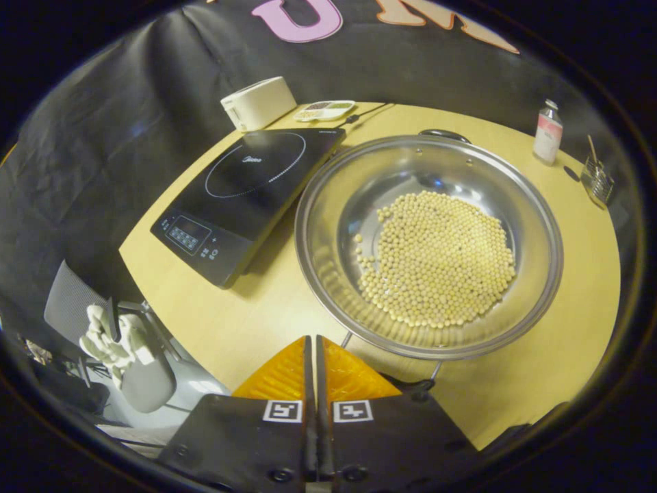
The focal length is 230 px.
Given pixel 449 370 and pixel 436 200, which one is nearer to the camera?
pixel 449 370

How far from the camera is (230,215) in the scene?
236mm

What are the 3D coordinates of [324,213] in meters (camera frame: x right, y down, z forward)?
(-0.004, -0.038, 0.217)

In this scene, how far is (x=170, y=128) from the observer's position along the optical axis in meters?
0.557

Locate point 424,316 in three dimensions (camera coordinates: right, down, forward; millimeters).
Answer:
(86, 70, 172)

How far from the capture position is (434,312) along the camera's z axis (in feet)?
0.567

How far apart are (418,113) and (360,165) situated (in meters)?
0.401

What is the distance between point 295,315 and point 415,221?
17.2 cm

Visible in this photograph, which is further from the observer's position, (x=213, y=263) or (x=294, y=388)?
(x=213, y=263)

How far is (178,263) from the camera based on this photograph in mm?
274

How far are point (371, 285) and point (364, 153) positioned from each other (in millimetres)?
167

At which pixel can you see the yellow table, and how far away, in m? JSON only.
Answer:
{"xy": [203, 321], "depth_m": 0.216}

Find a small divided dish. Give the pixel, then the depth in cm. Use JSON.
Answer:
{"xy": [324, 109], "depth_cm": 49.2}

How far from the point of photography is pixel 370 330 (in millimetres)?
135

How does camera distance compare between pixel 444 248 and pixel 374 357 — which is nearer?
pixel 374 357

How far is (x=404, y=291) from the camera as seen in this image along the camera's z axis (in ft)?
0.628

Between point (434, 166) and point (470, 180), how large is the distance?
49 millimetres

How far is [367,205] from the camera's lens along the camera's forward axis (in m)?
0.245

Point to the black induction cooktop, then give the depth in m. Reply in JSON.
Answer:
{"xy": [248, 185], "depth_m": 0.265}

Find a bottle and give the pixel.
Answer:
[547, 131]

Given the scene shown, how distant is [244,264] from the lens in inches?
8.05

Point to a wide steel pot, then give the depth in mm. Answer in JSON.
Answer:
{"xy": [322, 236], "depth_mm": 207}

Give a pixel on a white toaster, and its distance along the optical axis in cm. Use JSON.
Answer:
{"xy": [258, 103], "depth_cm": 44.7}
